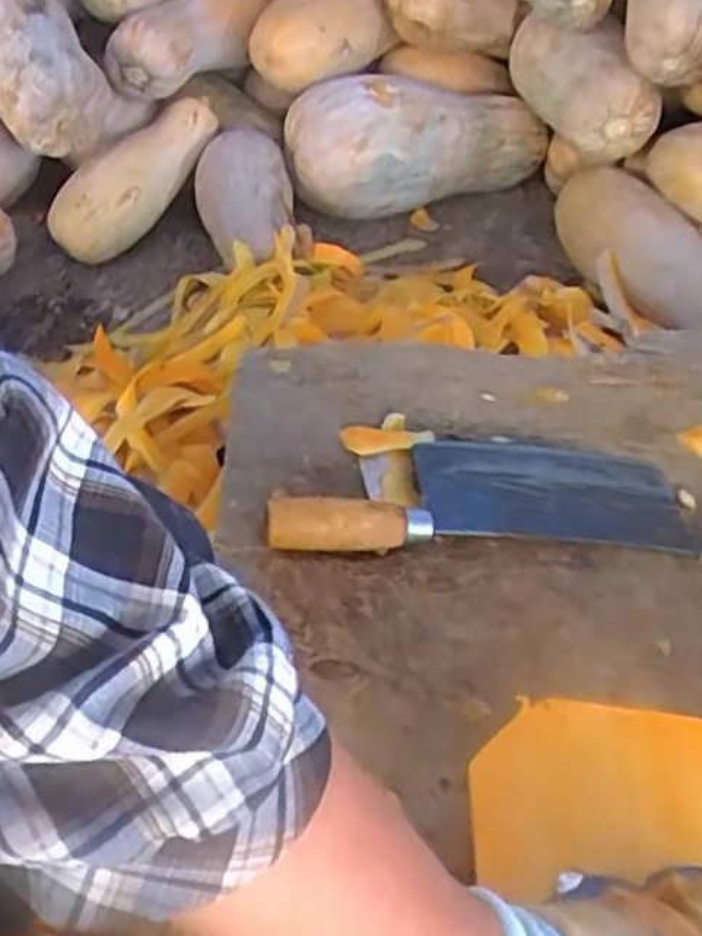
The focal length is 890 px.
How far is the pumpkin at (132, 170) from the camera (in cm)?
121.9
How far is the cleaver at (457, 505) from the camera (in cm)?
57.8
